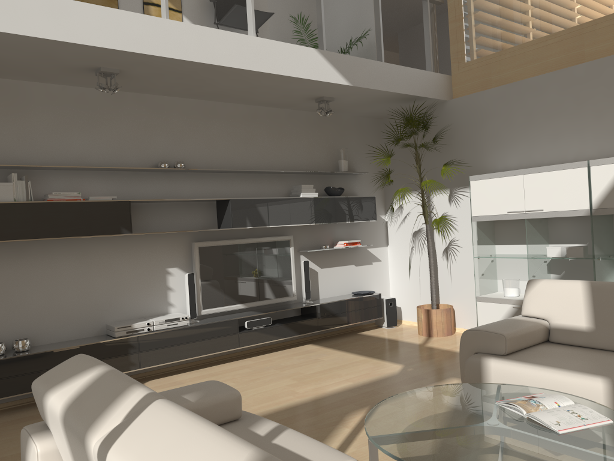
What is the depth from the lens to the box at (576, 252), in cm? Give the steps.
Opposite edges: (566, 252), (587, 251)
Physical size across the line of sight ≈ 19.5 cm
Size in pixels = √((587 - 566)² + (252 - 251)²) = 21 px
Focal length ≈ 530 px
Depth = focal length · physical size / size in pixels = 530 · 19.5 / 21 = 492.1 cm
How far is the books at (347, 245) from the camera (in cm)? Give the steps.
Opposite edges: (334, 246), (360, 245)
Physical size across the line of sight ≈ 32.3 cm
Size in pixels = √((360 - 334)² + (246 - 245)²) = 26 px
Depth = focal length · physical size / size in pixels = 530 · 32.3 / 26 = 658.4 cm
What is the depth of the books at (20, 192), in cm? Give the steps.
Opposite edges: (20, 180), (21, 201)
Physical size across the line of sight ≈ 17.0 cm
Size in pixels = √((21 - 20)² + (201 - 180)²) = 21 px
Depth = focal length · physical size / size in pixels = 530 · 17.0 / 21 = 429.0 cm
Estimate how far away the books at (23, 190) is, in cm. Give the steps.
Opposite edges: (22, 180), (22, 201)
Physical size across the line of sight ≈ 17.3 cm
Size in pixels = 201 - 180 = 21 px
Depth = focal length · physical size / size in pixels = 530 · 17.3 / 21 = 436.6 cm
